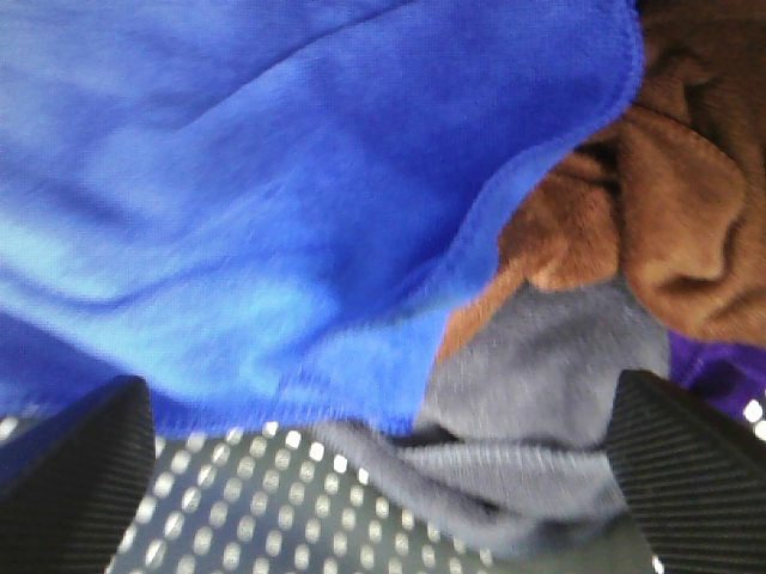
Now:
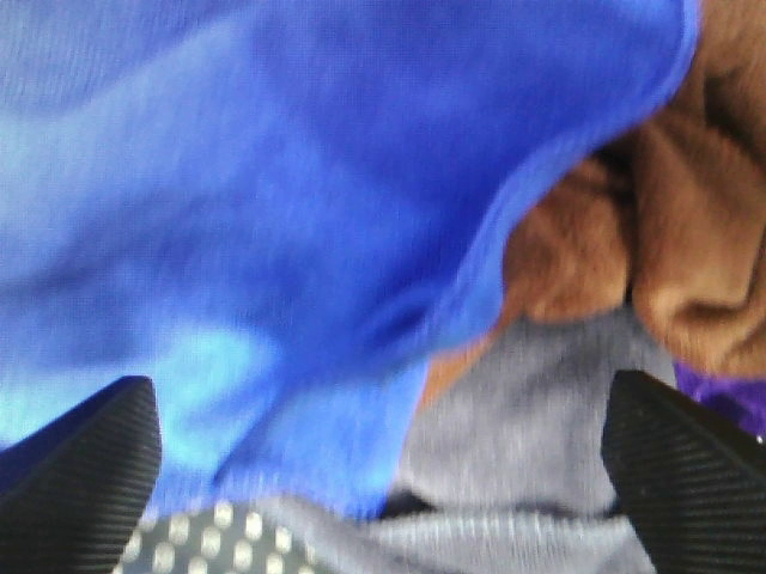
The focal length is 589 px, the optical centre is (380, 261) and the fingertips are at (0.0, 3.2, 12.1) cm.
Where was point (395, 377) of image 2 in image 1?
[409, 324]
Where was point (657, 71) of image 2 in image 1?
[613, 94]
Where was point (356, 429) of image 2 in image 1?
[386, 366]
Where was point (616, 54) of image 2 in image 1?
[586, 78]
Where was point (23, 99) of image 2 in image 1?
[150, 120]
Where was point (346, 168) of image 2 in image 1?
[385, 163]
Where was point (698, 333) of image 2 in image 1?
[678, 301]
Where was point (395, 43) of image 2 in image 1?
[420, 69]
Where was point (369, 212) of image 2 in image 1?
[402, 197]
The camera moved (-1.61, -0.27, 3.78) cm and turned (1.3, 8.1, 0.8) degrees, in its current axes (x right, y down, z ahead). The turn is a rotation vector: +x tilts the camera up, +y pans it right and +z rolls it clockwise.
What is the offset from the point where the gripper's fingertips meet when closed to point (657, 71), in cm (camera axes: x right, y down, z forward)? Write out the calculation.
Match in image 1: (613, 94)
Lens distortion: small
Without the rotation = (613, 94) rotated by (-1.3, -8.1, -0.8) degrees = (518, 113)
Shift in x = 518 − 657 = -139 px
Pixels from centre = 518 − 380 = 138 px
Depth = (focal length × move right − pixels from centre × move ahead) / shift = (589 × (-1.61) − 138 × 3.78) / (-139) = (-948.29 − 521.64) / (-139) = -1469.93 / (-139) = 10.6 cm
Right of the camera = (x − centre x) × depth / focal length = (657 − 380) × 10.6 / 589 = 5.0 cm
Down from the camera = (y − centre y) × depth / focal length = (71 − 261) × 10.6 / 589 = -3.4 cm
Offset = (right, down, depth) − fingertips = (5.0, -3.4, 10.6) − (0.0, 3.2, 12.1) = (5.0, -6.6, -1.5) cm
Would the fingertips close on that exact spot? no
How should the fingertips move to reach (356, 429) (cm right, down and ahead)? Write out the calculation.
Match in image 1: (386, 366)
Lens distortion: small
Without the rotation = (386, 366) rotated by (-1.3, -8.1, -0.8) degrees = (304, 381)
Shift in x = 304 − 356 = -52 px
Pixels from centre = 304 − 380 = -76 px
Depth = (focal length × move right − pixels from centre × move ahead) / shift = (589 × (-1.61) − (-76) × 3.78) / (-52) = (-948.29 − (-287.28)) / (-52) = -661.01 / (-52) = 12.7 cm
Right of the camera = (x − centre x) × depth / focal length = (356 − 380) × 12.7 / 589 = -0.5 cm
Down from the camera = (y − centre y) × depth / focal length = (429 − 261) × 12.7 / 589 = 3.6 cm
Offset = (right, down, depth) − fingertips = (-0.5, 3.6, 12.7) − (0.0, 3.2, 12.1) = (-0.5, 0.4, 0.6) cm
Would the fingertips close on that exact spot? yes
